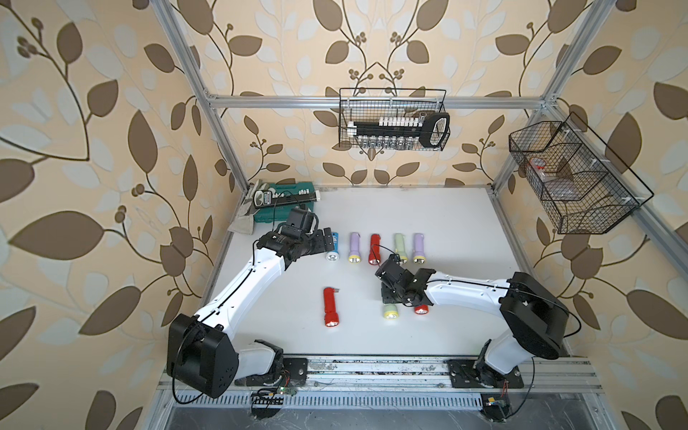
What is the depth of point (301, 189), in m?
1.117
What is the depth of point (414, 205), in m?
1.224
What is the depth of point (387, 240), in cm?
103.0
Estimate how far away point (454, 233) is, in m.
1.061
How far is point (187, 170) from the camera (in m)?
0.852
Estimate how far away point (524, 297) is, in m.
0.511
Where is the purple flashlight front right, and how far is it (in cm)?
(419, 257), 96.1 cm
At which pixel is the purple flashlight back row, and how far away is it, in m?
(354, 257), 0.968 m
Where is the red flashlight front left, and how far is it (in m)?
(331, 318), 0.824 m
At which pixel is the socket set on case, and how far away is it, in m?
(260, 199), 1.096 m
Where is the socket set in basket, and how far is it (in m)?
(431, 129), 0.848 m
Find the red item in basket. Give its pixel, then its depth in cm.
(539, 165), 81.6 cm
